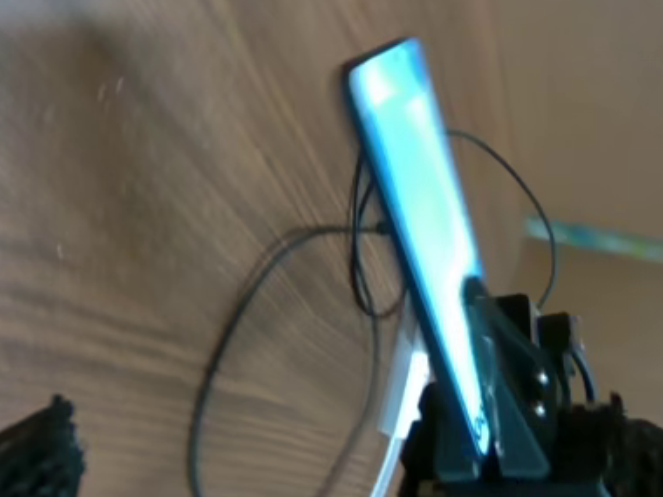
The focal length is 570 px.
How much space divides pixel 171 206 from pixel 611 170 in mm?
789

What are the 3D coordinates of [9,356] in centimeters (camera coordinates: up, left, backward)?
(-4.6, 13.7, -24.6)

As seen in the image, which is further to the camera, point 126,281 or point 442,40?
point 442,40

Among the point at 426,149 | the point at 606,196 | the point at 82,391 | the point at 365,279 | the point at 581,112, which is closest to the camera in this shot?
the point at 426,149

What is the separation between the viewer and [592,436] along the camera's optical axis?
241 millimetres

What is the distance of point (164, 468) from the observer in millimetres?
343

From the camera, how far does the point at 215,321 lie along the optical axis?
0.357 m

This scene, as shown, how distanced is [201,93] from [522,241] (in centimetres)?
91.3

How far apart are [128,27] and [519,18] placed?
58.1 centimetres

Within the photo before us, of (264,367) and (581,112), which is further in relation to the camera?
(581,112)

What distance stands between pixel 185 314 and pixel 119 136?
112 millimetres

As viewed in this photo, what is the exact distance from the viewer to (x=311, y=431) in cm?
49.6

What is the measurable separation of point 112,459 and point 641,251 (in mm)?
1011

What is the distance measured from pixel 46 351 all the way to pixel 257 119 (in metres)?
0.176

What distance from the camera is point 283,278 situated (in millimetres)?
410

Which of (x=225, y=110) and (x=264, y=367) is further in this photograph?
(x=264, y=367)

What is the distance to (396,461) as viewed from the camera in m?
0.697

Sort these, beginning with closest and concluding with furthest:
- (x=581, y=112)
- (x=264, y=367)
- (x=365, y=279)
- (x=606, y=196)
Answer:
(x=264, y=367) → (x=365, y=279) → (x=581, y=112) → (x=606, y=196)

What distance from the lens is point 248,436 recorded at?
41.4 centimetres

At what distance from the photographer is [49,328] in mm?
259

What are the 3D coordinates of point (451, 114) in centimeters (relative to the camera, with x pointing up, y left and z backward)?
(15.1, -13.5, -63.1)

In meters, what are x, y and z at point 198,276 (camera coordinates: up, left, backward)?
(-0.016, 0.078, -0.335)

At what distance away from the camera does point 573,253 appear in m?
1.095
